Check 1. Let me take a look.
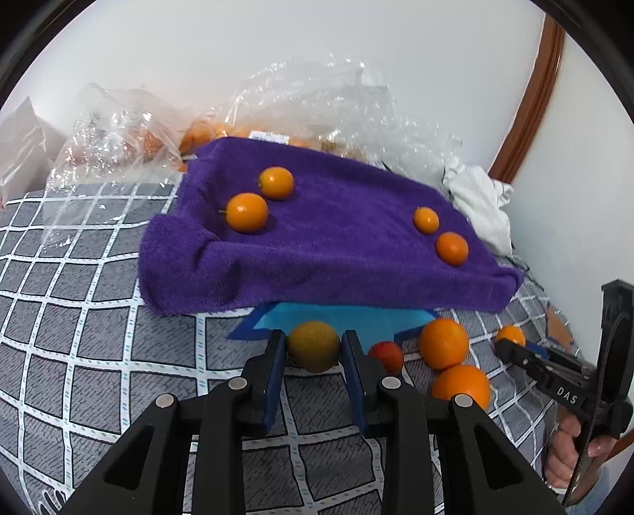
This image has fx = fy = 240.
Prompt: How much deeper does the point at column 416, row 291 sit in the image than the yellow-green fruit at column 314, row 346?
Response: Around 6 cm deeper.

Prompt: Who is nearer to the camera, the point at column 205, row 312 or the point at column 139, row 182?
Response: The point at column 205, row 312, I think.

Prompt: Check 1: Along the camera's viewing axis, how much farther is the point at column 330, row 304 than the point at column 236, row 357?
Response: by 4 cm

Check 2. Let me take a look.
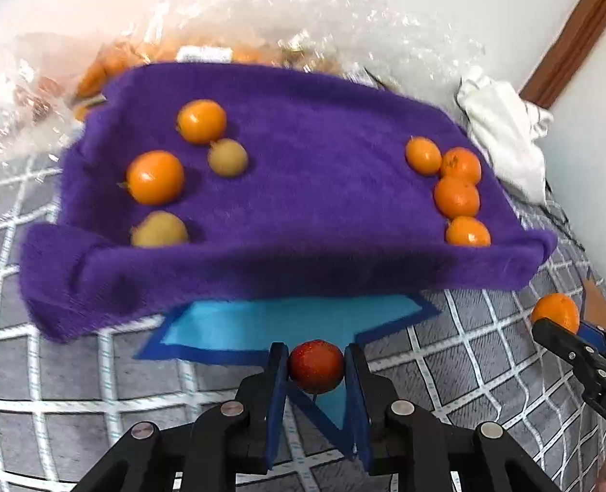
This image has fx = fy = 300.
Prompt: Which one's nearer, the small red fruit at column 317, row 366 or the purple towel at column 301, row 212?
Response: I'd say the small red fruit.

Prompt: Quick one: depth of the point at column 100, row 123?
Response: Depth: 15 cm.

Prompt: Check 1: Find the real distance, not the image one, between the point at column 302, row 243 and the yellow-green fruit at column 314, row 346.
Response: Close to 10 cm.

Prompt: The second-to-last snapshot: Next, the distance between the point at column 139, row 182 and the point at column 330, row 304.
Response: Around 22 cm, point to point.

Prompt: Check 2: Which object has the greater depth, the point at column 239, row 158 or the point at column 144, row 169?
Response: The point at column 239, row 158, it's more distant.

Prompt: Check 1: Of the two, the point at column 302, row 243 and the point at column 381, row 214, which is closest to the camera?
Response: Pretty sure it's the point at column 302, row 243.

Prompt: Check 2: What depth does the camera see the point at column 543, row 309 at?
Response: 16 cm, roughly.

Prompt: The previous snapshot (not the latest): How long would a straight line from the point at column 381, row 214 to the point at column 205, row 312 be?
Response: Looks like 23 cm.

